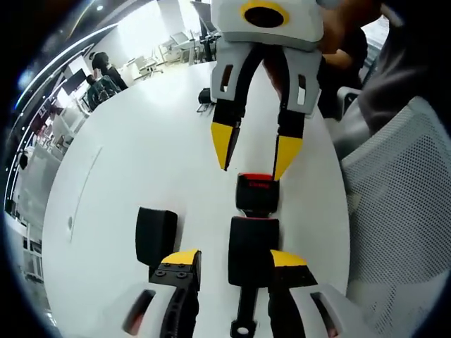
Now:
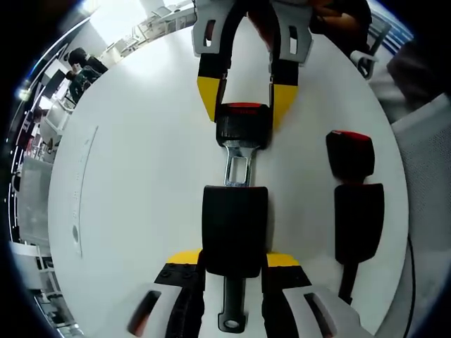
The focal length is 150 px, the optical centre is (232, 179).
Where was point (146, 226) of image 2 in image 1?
[116, 225]
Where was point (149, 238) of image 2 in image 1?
[115, 233]
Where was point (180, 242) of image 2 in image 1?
[131, 238]
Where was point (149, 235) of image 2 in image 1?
[116, 231]
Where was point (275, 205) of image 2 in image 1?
[186, 226]
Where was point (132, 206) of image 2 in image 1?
[111, 210]
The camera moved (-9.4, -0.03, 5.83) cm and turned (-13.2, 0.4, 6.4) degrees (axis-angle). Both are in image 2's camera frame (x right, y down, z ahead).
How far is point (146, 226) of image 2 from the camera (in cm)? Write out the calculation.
Same point in image 1: (116, 225)
Lens distortion: too large to triangulate
Estimated depth ≈ 14.7 cm
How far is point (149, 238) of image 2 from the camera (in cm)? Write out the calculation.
Same point in image 1: (115, 233)
Lens distortion: too large to triangulate
Estimated depth ≈ 14.3 cm
